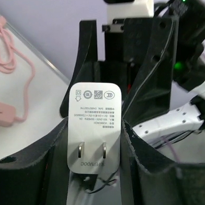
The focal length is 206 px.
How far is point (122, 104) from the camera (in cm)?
18.9
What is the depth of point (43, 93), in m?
0.630
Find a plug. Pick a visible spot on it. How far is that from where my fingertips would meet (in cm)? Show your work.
Where the fingertips would meet: at (96, 122), depth ≈ 14.9 cm
Plug: at (94, 128), depth ≈ 12.1 cm
Ahead = object depth - fingertip depth = 12.1 - 14.9 = -2.8 cm
Right of the fingertips ≈ 0.0 cm
Down from the fingertips ≈ 0.0 cm
Distance = √(ahead² + right² + down²) = √((-2.8)² + 0.0² + 0.0²) = 2.8 cm
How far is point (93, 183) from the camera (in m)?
0.531
